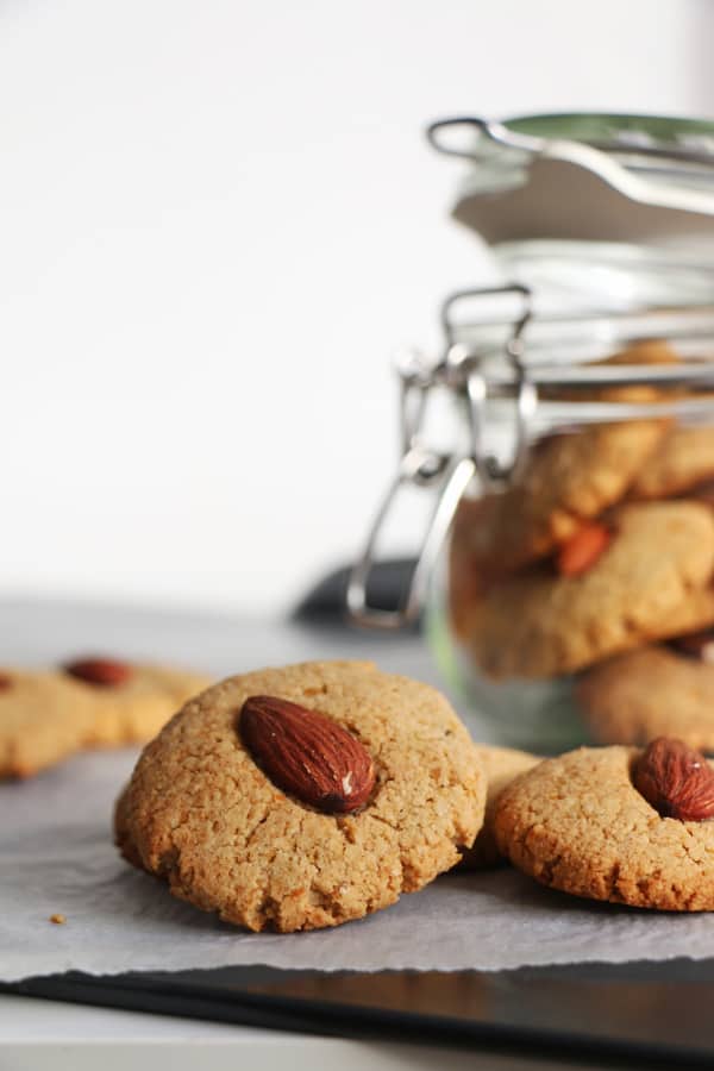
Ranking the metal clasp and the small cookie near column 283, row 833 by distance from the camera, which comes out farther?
metal clasp
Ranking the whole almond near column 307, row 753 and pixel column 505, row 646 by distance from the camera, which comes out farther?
pixel column 505, row 646
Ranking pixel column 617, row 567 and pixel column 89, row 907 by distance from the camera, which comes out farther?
pixel column 617, row 567
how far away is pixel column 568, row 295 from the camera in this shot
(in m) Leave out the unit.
0.406
